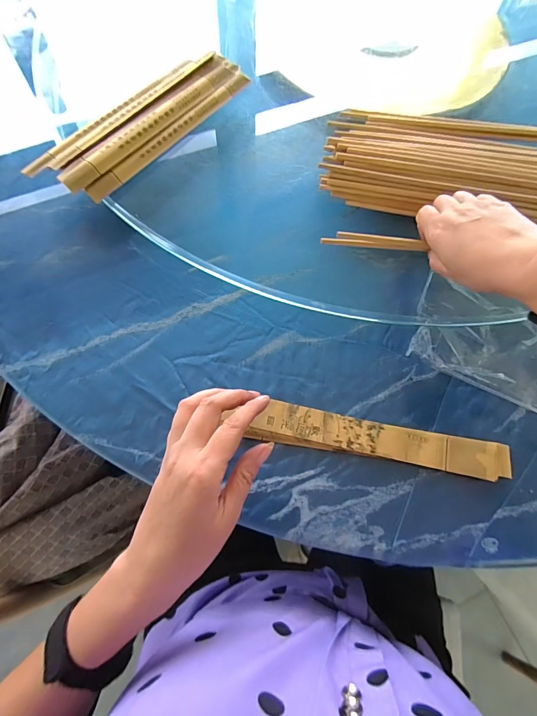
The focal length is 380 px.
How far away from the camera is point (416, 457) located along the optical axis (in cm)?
35.1

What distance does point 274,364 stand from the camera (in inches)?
15.39

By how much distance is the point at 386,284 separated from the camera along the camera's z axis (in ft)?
1.39

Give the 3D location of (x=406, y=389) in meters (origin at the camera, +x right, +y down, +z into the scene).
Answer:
(0.142, 0.032, 0.386)

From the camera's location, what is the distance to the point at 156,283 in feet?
1.38

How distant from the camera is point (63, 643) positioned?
0.27 m

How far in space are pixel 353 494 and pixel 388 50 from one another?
0.60 meters

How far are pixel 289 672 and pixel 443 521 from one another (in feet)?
0.60

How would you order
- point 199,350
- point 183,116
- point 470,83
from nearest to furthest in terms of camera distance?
point 199,350, point 183,116, point 470,83

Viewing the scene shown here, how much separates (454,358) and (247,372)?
8.40 inches

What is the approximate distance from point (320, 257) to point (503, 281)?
0.20m

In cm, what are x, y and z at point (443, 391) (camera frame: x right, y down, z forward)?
(17.9, 3.5, 38.6)

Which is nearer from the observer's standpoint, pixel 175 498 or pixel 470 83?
pixel 175 498

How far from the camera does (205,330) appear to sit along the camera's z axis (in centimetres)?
40.0

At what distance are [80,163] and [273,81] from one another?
27.7 cm

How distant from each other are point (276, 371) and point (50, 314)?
0.24 m

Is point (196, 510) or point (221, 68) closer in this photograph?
point (196, 510)

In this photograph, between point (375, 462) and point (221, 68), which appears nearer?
point (375, 462)

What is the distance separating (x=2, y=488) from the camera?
0.50 metres

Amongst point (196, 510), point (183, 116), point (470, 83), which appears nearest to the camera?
point (196, 510)

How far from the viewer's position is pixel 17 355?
381 mm

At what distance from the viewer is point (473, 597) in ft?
3.07

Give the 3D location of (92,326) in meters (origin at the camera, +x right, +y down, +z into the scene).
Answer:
(-0.186, -0.033, 0.399)
